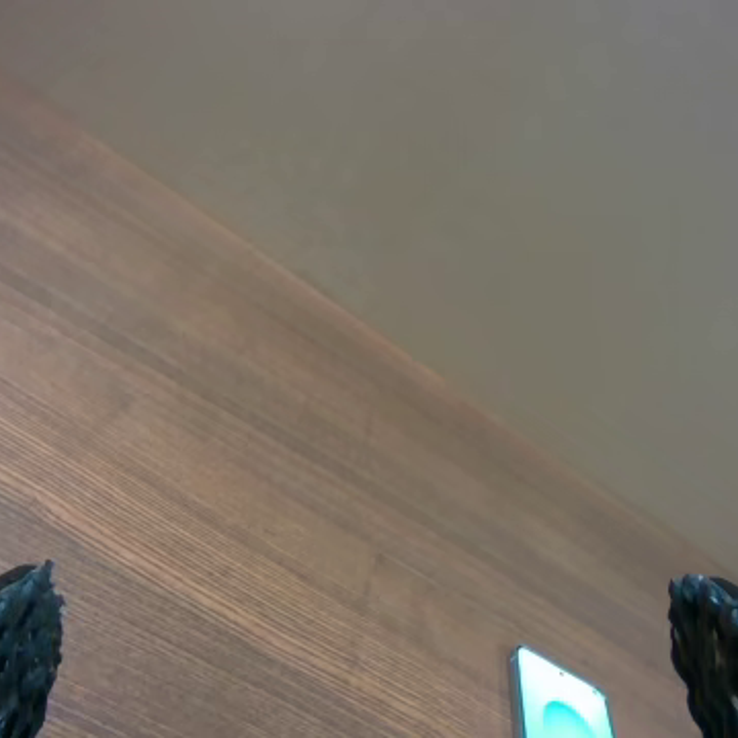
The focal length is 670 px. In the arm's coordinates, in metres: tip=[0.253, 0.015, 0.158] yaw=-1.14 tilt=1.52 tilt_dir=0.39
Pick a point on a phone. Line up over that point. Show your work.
Phone: at (558, 704)
Spot straight below the gripper: below the image
Offset right in the image ~ 0.237 m
Offset up in the image ~ 0.164 m
Image right, in the arm's axes = (cos(yaw), sin(yaw)) = (cos(-1.14), sin(-1.14)) = (0.418, -0.909)
Image up, in the arm's axes = (-sin(yaw), cos(yaw)) = (0.909, 0.418)
Move = offset right * image right + offset up * image up = 0.237 * (0.418, -0.909) + 0.164 * (0.909, 0.418) = (0.248, -0.147) m
New position = tip + move = (0.253, 0.015) + (0.248, -0.147) = (0.501, -0.132) m
Length of the move = sqrt(0.248**2 + (-0.147)**2) = 0.288 m
Lined up before moving (within 0.02 m)? 0.288 >= 0.02, so no
